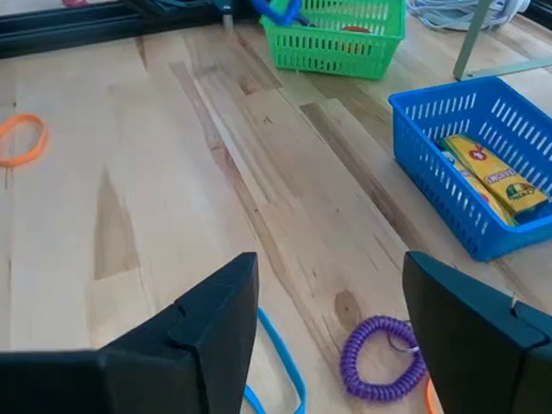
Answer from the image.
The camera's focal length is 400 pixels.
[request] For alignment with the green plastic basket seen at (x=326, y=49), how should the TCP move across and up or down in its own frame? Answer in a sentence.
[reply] In the gripper's frame, pointing the fingers straight at the green plastic basket seen at (x=326, y=49) calls for a shift of 1.6cm right and 5.3cm up.
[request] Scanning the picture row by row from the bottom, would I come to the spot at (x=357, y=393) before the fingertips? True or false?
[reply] True.
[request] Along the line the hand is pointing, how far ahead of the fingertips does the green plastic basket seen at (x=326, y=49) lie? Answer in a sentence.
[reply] In the pointing direction, the distance still to close between the jaws and the green plastic basket seen at (x=326, y=49) is 36.4cm.
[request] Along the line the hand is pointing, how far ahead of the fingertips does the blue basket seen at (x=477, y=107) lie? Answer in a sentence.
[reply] In the pointing direction, the distance still to close between the jaws and the blue basket seen at (x=477, y=107) is 27.5cm.
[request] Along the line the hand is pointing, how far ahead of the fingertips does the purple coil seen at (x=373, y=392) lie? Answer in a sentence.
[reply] In the pointing direction, the distance still to close between the jaws and the purple coil seen at (x=373, y=392) is 7.1cm.
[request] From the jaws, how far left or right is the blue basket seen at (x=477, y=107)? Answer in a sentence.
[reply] The sideways correction needed to align the end effector with the blue basket seen at (x=477, y=107) is 15.1cm right.
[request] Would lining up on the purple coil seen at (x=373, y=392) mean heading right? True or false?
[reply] True
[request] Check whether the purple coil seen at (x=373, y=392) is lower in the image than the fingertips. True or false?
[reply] True.
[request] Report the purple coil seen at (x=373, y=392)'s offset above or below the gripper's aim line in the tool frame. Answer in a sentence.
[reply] In the gripper frame, the vertical correction needed to align with the purple coil seen at (x=373, y=392) is 12.2cm down.
